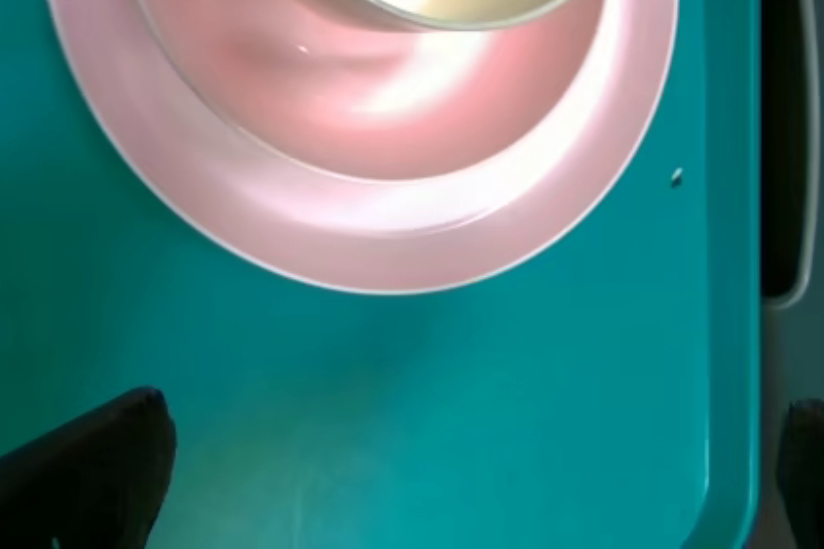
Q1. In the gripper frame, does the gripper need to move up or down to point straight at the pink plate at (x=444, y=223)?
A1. down

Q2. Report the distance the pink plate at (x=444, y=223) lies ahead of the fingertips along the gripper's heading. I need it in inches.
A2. approx. 4.6 in

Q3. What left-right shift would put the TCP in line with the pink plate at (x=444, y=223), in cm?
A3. left 1.1 cm

